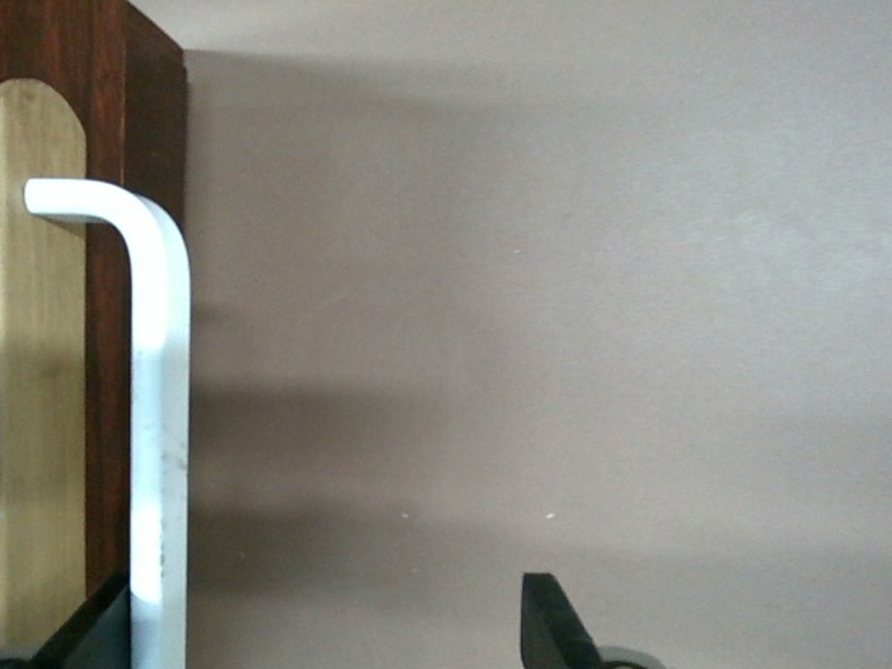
Which direction and how far sideways to align the fingertips with the white handle at column 152, row 236? Tell me briefly. -> Approximately 0.035 m to the left.
Where along the depth axis is the white handle at column 152, row 236, counting from the camera? Tell me briefly. -> It's about 0.127 m away.
The white handle at column 152, row 236: does the gripper go up or down in its camera picture to point straight at it? Tell me briefly. -> Up from the camera's view.
